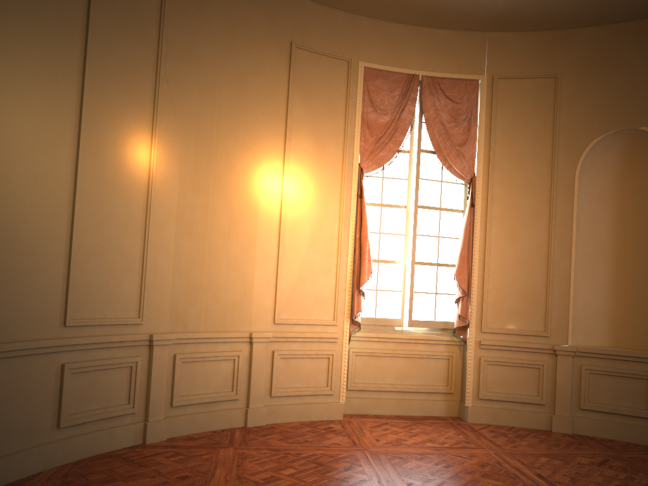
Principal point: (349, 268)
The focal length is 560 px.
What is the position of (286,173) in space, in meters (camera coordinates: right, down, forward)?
(-0.62, -0.95, 5.56)

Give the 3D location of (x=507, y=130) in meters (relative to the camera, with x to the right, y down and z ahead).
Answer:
(1.72, -1.51, 6.10)

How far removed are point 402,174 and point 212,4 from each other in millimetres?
2562

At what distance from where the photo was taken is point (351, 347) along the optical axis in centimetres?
613

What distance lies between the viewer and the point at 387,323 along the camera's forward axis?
617 centimetres

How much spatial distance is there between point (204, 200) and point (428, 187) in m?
2.50

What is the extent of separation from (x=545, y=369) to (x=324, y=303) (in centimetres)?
241

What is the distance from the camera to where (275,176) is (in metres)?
5.51

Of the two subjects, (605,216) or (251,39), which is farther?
(605,216)

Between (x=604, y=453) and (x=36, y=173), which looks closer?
(x=36, y=173)

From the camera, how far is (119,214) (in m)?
4.34

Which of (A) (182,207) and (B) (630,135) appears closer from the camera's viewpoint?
(A) (182,207)

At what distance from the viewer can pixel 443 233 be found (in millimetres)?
6265

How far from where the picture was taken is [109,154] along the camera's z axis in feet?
13.9

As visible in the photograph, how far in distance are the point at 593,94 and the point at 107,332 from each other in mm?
5224

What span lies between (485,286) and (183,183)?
3254 mm

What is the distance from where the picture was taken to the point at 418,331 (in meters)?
6.21

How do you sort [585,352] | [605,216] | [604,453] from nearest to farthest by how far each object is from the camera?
[604,453] < [585,352] < [605,216]

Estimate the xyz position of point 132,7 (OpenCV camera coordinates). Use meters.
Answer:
(-1.70, -2.04, 4.39)

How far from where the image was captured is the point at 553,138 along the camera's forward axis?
5992mm

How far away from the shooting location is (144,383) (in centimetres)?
458

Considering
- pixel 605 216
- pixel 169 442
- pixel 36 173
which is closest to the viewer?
pixel 36 173

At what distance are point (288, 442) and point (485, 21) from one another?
15.4 ft
